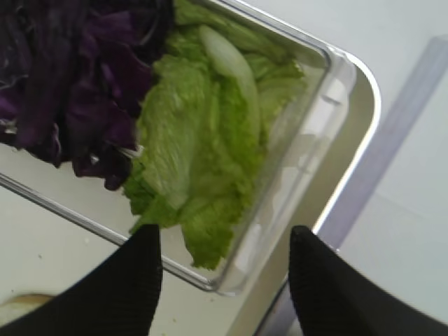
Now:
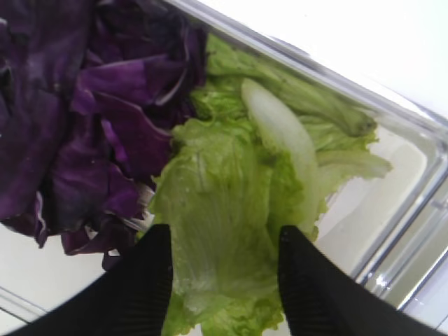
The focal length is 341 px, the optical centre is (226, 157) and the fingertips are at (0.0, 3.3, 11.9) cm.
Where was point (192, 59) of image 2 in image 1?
[163, 8]
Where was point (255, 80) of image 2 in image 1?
[209, 26]
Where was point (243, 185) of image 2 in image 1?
[205, 105]
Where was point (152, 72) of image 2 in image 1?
[135, 19]
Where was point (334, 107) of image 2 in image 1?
[265, 44]
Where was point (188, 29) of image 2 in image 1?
out of view
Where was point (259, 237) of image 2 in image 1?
[219, 148]
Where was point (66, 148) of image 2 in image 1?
[75, 86]
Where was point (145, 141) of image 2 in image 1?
[133, 75]
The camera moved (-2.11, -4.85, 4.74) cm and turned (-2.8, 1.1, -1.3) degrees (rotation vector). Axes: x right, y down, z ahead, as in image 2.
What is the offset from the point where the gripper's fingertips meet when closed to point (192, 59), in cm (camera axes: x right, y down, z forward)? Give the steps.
Match in image 1: (163, 8)
Lens distortion: small
Without the rotation = (163, 8) rotated by (2.8, -1.1, 1.3) degrees = (158, -14)
Shift in y = -14 − 59 = -73 px
Pixels from centre = -14 − 157 = -171 px
Depth = (focal length × move down − pixels from centre × move ahead) ÷ shift = (341 × (-4.85) − (-171) × 4.74) ÷ (-73) = (-1653.85 − (-810.54)) ÷ (-73) = -843.31 ÷ (-73) = 11.6 cm
Right of the camera = (x − centre x) × depth ÷ focal length = (192 − 226) × 11.6 ÷ 341 = -1.2 cm
Down from the camera = (y − centre y) × depth ÷ focal length = (59 − 157) × 11.6 ÷ 341 = -3.3 cm
From the fingertips = (right, down, depth) − fingertips = (-1.2, -3.3, 11.6) − (0.0, 3.3, 11.9) = (-1.2, -6.6, -0.3) cm
Would the fingertips close on that exact spot? no
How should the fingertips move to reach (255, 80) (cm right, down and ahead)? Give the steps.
Match in image 1: (209, 26)
Lens distortion: small
Without the rotation = (209, 26) rotated by (2.8, -1.1, 1.3) degrees = (205, 6)
Shift in y = 6 − 80 = -74 px
Pixels from centre = 6 − 157 = -151 px
Depth = (focal length × move down − pixels from centre × move ahead) ÷ shift = (341 × (-4.85) − (-151) × 4.74) ÷ (-74) = (-1653.85 − (-715.74)) ÷ (-74) = -938.11 ÷ (-74) = 12.7 cm
Right of the camera = (x − centre x) × depth ÷ focal length = (255 − 226) × 12.7 ÷ 341 = 1.1 cm
Down from the camera = (y − centre y) × depth ÷ focal length = (80 − 157) × 12.7 ÷ 341 = -2.9 cm
From the fingertips = (right, down, depth) − fingertips = (1.1, -2.9, 12.7) − (0.0, 3.3, 11.9) = (1.1, -6.2, 0.8) cm
Would the fingertips close on that exact spot? no
